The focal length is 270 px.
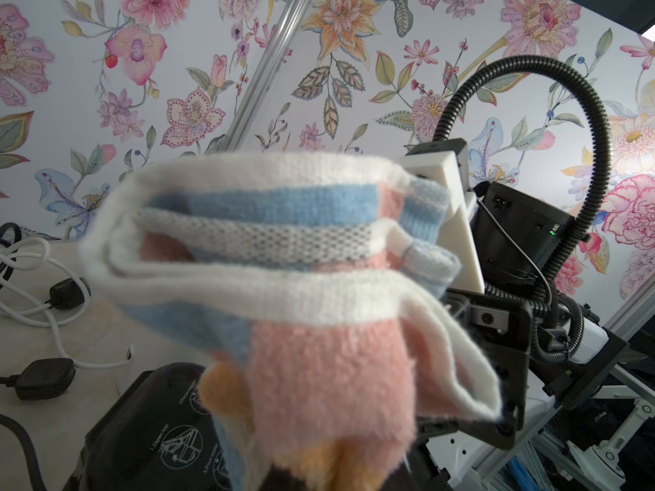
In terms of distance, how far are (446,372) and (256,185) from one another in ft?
0.178

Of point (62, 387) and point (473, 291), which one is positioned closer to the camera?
point (473, 291)

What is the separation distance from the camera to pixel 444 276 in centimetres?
6.4

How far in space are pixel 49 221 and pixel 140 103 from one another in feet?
0.910

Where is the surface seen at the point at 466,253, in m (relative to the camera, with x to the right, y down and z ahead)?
(0.071, 0.004, 0.136)

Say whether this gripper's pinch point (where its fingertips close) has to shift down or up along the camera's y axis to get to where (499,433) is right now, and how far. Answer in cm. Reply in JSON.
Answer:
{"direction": "down", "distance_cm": 3.4}

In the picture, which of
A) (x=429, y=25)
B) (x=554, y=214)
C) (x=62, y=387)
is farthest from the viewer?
(x=429, y=25)

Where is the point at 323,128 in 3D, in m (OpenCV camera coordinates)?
(-0.010, -0.300, 0.749)

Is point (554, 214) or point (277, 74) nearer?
point (554, 214)

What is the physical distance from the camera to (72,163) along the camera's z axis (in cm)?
53.3

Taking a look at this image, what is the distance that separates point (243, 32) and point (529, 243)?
29.99 inches

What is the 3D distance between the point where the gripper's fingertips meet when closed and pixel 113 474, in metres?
0.140

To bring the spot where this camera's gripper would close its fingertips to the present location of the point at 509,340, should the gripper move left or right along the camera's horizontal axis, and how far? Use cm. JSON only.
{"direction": "right", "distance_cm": 8.5}

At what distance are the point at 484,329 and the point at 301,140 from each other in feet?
2.381

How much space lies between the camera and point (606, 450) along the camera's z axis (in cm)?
92.7

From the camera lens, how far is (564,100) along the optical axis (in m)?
0.568

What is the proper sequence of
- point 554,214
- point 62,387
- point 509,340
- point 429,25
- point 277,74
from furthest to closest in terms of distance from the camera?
point 277,74 → point 429,25 → point 62,387 → point 554,214 → point 509,340

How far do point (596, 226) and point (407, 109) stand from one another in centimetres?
48.9

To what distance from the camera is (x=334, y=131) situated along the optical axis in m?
0.740

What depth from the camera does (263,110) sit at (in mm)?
802

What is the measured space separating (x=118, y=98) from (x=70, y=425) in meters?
0.505

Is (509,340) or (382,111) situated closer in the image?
(509,340)

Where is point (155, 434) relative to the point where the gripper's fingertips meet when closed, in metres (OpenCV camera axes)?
(-0.106, 0.056, 0.074)

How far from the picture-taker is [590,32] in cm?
54.1

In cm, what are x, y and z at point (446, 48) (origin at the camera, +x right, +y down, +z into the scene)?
(28.5, -44.0, 63.2)

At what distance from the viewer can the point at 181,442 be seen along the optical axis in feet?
0.563

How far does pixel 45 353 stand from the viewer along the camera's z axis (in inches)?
15.56
